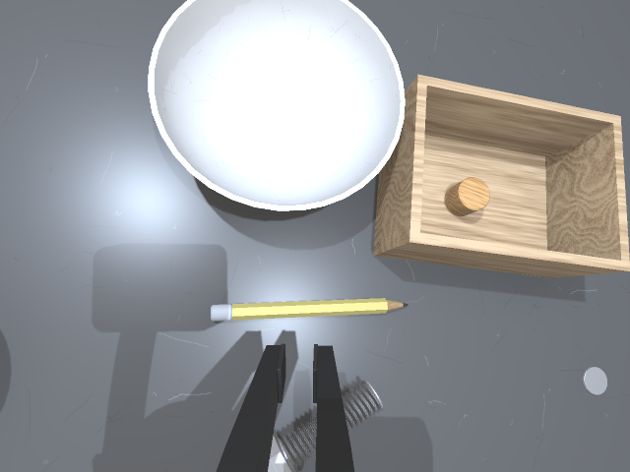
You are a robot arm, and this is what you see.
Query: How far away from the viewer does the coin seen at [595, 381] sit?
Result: approximately 10.9 inches
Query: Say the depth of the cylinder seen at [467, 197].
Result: approximately 10.3 inches
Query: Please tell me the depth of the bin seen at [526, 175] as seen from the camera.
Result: approximately 11.7 inches
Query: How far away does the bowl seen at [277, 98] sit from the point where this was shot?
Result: approximately 10.6 inches
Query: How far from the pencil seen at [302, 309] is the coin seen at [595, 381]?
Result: approximately 8.7 inches
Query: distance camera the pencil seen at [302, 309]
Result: approximately 9.5 inches
